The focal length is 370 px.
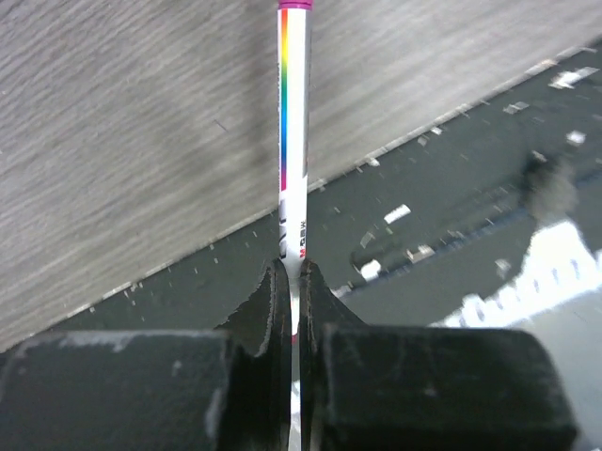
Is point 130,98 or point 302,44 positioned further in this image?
point 130,98

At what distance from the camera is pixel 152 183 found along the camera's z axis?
0.562 ft

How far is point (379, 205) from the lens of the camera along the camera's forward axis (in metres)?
0.182

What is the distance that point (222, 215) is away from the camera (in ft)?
0.591

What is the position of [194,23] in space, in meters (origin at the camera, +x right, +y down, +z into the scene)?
(-0.043, -0.081, 0.145)

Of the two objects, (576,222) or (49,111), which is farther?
(576,222)

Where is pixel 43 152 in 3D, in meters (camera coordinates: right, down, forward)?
(-0.115, -0.033, 0.163)

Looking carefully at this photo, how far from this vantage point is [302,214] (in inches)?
5.32

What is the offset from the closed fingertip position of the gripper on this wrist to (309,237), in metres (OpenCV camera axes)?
(0.007, -0.013, 0.038)

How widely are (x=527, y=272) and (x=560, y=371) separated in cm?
8.7

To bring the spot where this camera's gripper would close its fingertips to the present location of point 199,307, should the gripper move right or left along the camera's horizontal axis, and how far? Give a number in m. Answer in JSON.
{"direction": "left", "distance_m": 0.053}

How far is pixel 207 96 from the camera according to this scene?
6.16 inches

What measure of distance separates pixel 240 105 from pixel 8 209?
0.121 meters

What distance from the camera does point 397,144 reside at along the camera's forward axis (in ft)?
0.556

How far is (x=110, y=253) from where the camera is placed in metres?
0.185

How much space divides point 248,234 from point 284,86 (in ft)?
0.277

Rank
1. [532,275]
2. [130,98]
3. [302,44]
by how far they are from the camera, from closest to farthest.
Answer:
1. [302,44]
2. [130,98]
3. [532,275]

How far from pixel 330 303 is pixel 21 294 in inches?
7.17

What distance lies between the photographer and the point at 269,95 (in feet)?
0.518

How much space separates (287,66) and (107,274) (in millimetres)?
143

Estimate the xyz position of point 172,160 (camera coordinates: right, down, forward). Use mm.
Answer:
(-59, -31, 167)

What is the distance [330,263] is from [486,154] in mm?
92

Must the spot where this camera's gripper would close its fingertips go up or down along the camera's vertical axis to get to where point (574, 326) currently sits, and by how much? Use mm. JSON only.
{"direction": "down", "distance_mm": 41}

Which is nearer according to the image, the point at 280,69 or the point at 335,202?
the point at 280,69

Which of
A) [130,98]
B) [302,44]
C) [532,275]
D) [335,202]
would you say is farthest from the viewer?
[532,275]

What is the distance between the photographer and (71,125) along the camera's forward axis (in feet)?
0.520

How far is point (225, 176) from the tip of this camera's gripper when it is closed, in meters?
0.058
